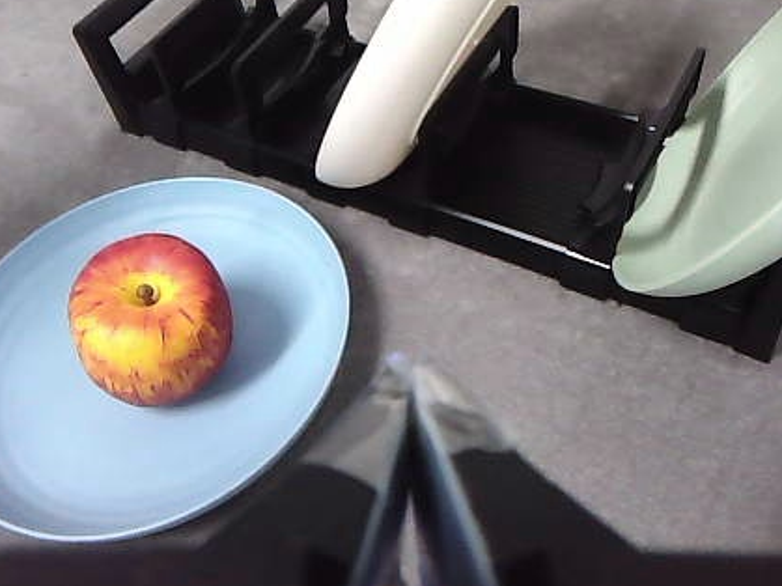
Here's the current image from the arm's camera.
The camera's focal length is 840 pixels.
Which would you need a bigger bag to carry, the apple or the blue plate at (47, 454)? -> the blue plate
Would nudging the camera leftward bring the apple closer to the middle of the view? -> yes
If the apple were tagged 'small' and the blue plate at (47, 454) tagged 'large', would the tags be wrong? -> no
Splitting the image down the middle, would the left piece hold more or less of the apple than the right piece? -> more
